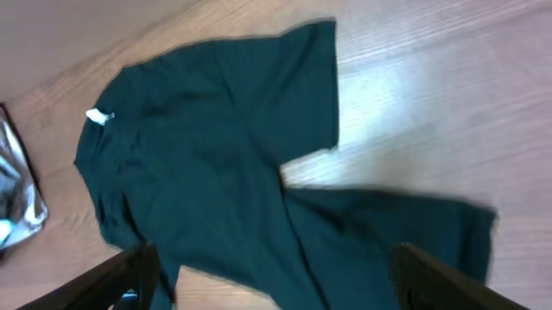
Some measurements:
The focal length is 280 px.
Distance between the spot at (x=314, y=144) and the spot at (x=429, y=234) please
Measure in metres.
Looks like 0.167 metres.
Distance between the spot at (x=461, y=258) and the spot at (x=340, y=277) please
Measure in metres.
Looks like 0.137 metres.
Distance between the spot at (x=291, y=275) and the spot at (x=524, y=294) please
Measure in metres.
Looks like 0.252 metres.
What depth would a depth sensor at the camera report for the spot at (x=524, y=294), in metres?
About 0.289 metres.
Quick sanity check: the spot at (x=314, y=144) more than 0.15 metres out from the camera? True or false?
true
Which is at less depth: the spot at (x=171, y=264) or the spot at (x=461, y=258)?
The spot at (x=461, y=258), I think.
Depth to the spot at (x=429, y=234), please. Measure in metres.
About 0.313 metres from the camera.
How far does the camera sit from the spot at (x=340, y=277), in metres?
The camera is 0.352 metres from the spot at (x=340, y=277).
